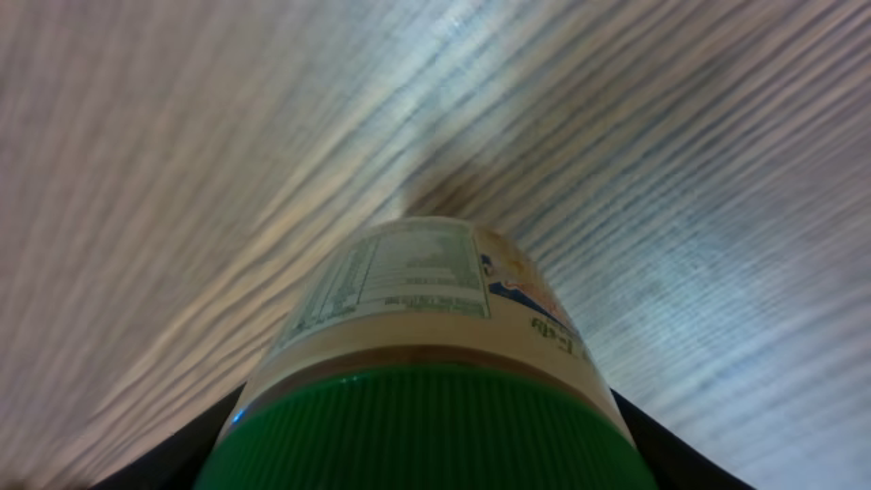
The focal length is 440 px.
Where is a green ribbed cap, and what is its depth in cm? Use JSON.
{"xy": [430, 426], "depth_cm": 5.5}
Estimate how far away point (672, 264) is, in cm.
15.8
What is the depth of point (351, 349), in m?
0.067
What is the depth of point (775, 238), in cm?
14.8
